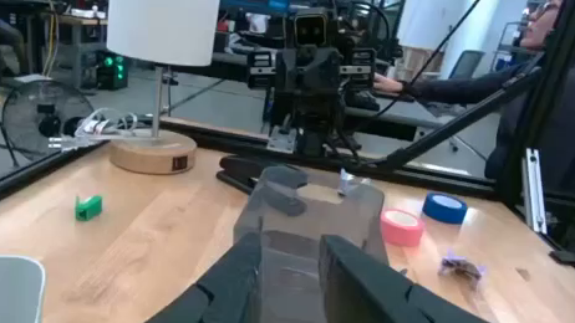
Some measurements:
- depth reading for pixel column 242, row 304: 7 cm
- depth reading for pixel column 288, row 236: 49 cm
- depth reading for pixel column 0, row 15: 389 cm
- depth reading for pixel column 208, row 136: 79 cm
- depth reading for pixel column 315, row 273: 30 cm
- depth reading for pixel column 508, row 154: 75 cm
